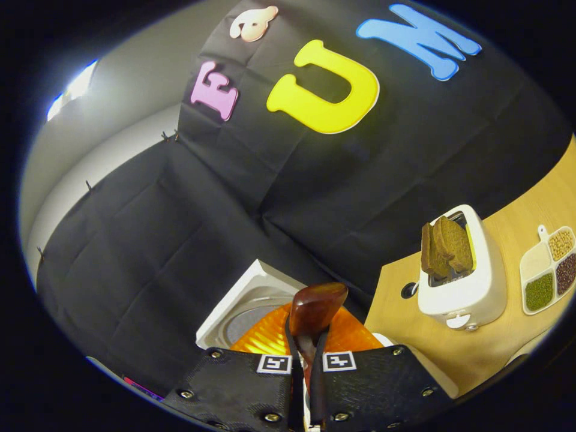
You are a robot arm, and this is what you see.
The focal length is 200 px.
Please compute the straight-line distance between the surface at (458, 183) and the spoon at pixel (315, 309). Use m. Approximately 0.560 meters.
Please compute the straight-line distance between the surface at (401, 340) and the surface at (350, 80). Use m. Approximately 0.780 meters.
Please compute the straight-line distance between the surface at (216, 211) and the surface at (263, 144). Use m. Approximately 0.383 meters.
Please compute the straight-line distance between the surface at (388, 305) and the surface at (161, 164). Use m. Approximately 1.219 meters.
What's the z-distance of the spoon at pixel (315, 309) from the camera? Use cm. The camera is 8.4 centimeters from the spoon at pixel (315, 309).
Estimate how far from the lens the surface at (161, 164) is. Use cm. Its depth is about 83.9 centimeters.
